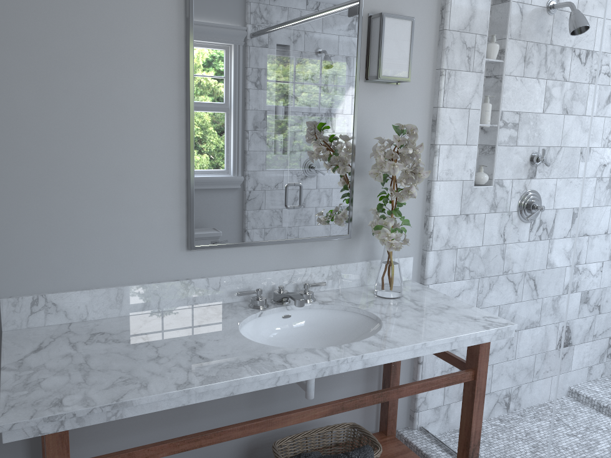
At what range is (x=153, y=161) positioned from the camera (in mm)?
1933

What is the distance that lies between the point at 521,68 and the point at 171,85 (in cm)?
439

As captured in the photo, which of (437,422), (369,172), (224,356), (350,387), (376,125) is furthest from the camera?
(437,422)

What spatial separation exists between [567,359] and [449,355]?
2804 mm

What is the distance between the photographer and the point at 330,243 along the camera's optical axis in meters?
2.33

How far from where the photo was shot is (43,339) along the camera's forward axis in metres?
1.74

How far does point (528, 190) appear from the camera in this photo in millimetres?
4875

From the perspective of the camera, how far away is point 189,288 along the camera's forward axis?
81.0 inches

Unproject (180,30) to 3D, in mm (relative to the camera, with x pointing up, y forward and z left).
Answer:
(679, 1894, 427)

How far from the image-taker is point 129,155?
189 centimetres

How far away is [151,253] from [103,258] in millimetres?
163

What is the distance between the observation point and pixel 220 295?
212 centimetres

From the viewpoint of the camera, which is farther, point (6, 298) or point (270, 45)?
point (270, 45)

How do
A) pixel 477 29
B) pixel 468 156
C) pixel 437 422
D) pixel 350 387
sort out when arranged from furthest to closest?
pixel 477 29, pixel 468 156, pixel 437 422, pixel 350 387

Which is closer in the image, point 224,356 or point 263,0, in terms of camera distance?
point 224,356

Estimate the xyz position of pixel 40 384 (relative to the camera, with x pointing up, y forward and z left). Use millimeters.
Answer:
(-406, 1451, 692)

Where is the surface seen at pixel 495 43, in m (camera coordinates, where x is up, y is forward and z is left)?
(1.87, 5.55, -1.91)

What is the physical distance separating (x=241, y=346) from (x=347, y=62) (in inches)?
46.4

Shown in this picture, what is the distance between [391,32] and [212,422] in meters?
1.71

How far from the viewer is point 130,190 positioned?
191cm

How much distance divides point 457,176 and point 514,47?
1442mm

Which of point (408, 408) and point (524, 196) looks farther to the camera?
point (524, 196)

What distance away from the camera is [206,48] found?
1.92m
